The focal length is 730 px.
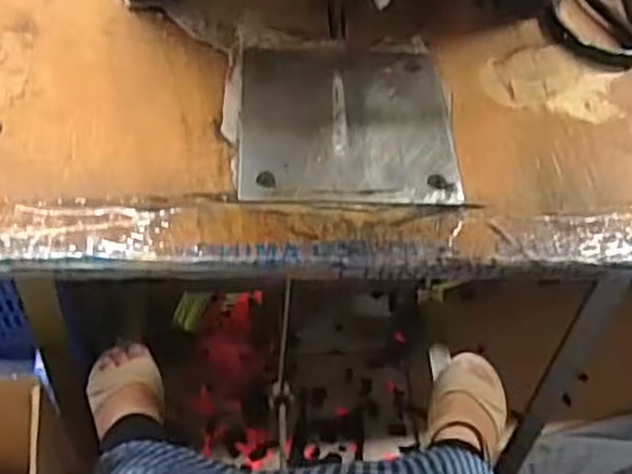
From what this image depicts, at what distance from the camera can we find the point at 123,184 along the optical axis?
15.65 inches

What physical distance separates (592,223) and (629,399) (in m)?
0.920

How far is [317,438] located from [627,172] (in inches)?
30.51

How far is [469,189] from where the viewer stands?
41.5 cm

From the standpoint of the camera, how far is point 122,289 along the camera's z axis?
3.037 ft

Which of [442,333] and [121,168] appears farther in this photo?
[442,333]

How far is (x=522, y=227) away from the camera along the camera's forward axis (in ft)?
1.311

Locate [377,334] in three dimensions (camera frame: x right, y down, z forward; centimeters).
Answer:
(10.0, 16.2, 120.5)

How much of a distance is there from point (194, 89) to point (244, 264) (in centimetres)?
13.5

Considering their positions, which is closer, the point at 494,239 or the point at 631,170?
the point at 494,239

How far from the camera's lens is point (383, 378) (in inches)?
46.50

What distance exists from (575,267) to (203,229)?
198mm

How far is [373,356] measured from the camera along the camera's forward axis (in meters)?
1.193

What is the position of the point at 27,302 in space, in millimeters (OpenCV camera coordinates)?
(-205, 46, 510)

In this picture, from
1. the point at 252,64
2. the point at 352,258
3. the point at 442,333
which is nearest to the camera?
the point at 352,258

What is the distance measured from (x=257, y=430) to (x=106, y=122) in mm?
780

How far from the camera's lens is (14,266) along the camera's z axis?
1.187 feet

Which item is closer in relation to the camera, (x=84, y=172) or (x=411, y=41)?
(x=84, y=172)

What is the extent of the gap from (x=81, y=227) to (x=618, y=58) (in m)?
0.371

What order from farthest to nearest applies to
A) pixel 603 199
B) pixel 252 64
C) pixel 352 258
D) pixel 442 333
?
pixel 442 333 → pixel 252 64 → pixel 603 199 → pixel 352 258

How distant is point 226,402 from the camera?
1119 millimetres

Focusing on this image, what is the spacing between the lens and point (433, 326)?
103.3 cm

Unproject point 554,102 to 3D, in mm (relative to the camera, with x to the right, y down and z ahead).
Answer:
(153, -87, 469)
